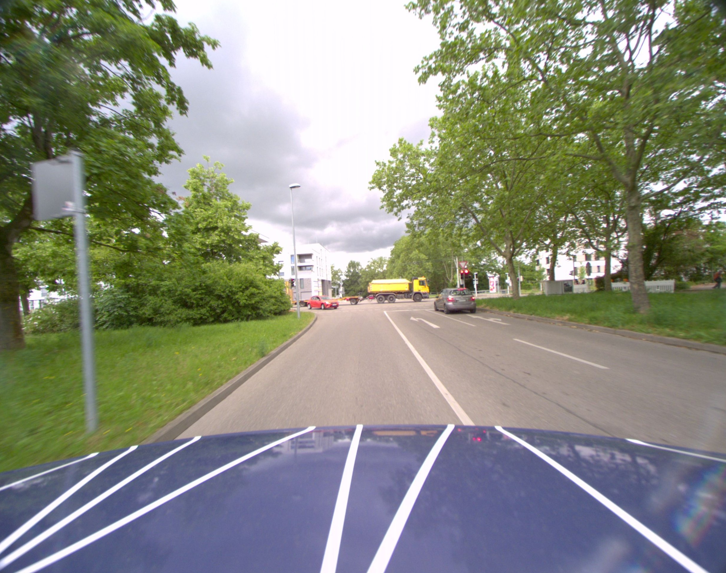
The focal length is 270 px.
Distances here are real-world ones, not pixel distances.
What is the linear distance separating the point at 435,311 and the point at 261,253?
14843 mm

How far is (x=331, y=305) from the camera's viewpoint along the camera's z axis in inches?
1059

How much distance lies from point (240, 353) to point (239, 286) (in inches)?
342

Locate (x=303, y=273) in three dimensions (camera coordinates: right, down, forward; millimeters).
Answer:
(-14841, -3221, 67078)

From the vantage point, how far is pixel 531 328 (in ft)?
34.0

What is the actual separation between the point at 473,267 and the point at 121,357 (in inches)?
3051

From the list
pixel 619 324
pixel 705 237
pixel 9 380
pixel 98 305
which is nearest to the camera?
pixel 9 380

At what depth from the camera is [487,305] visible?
18235mm

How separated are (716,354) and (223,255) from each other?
26.4 meters

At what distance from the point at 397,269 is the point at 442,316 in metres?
55.1

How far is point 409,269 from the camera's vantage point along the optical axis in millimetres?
70004

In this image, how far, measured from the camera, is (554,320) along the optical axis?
35.5 feet

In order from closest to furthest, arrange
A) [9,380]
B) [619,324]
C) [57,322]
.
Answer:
[9,380] → [619,324] → [57,322]

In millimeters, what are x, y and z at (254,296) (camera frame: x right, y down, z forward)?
(-6744, 614, 16765)

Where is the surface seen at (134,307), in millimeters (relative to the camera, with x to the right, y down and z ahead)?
(-11809, 1080, 13857)

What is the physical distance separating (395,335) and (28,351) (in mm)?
10634

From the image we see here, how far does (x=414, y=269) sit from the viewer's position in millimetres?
65698

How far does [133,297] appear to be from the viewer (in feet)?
48.6

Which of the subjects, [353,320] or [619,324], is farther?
[353,320]

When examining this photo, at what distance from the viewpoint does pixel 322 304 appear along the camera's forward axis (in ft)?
90.1

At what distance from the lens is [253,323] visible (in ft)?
48.0

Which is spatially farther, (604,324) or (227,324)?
(227,324)

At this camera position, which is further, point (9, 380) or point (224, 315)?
point (224, 315)
